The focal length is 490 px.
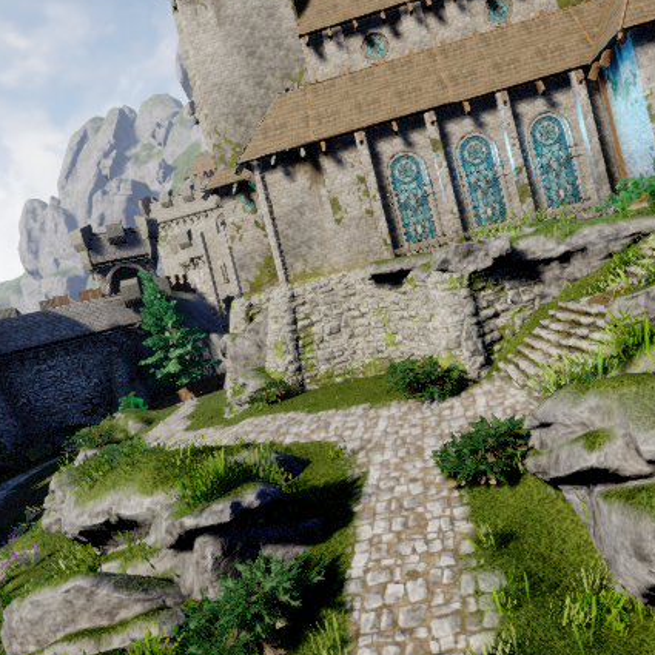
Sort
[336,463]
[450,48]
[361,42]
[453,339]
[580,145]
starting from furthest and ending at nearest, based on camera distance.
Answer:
1. [361,42]
2. [450,48]
3. [580,145]
4. [453,339]
5. [336,463]

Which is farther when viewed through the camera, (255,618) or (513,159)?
(513,159)

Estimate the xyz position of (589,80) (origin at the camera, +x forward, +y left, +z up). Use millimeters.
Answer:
(18315, -10620, 9999)

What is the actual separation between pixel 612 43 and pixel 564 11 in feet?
15.4

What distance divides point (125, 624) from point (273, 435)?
719 centimetres

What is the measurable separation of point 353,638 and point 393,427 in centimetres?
674

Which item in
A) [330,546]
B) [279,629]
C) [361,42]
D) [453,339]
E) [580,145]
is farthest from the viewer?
[361,42]

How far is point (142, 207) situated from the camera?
63413 millimetres

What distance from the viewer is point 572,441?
733 cm

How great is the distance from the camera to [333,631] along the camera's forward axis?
7296 mm

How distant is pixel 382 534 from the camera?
29.8ft

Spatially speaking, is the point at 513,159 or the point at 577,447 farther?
the point at 513,159

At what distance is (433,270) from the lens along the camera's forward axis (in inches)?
635

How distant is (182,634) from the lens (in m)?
7.38

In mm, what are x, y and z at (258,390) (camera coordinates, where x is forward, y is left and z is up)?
(19768, 2621, -2345)

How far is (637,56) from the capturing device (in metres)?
15.3

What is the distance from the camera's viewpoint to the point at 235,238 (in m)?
25.3

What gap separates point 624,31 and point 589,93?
11.7ft

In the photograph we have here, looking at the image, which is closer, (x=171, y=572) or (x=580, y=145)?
(x=171, y=572)

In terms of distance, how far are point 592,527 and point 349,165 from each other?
16.9 meters

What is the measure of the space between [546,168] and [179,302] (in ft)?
115

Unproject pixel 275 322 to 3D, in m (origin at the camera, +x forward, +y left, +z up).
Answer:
(21.39, 2.17, 0.30)

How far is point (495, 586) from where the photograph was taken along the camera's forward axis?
676 cm
